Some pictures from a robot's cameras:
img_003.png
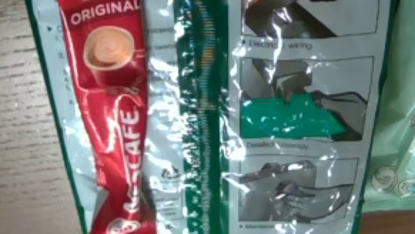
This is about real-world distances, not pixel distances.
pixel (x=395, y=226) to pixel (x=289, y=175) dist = 0.104m
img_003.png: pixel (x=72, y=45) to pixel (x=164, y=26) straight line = 0.034m
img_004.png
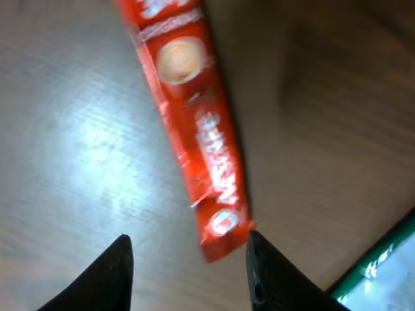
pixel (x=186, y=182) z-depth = 0.148m
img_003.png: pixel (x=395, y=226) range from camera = 0.270m
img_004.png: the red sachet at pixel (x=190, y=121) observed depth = 0.127m
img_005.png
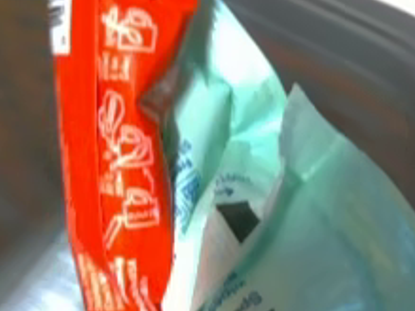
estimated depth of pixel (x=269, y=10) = 0.331m
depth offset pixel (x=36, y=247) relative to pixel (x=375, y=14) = 0.188m
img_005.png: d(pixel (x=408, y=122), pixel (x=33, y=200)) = 0.293m
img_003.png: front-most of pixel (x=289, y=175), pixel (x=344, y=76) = Pixel (x=344, y=76)
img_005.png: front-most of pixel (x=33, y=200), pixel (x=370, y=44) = Pixel (x=370, y=44)
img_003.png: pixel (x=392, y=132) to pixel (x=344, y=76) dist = 0.040m
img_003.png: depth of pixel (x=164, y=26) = 0.168m
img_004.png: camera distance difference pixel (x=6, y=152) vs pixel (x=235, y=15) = 0.024m
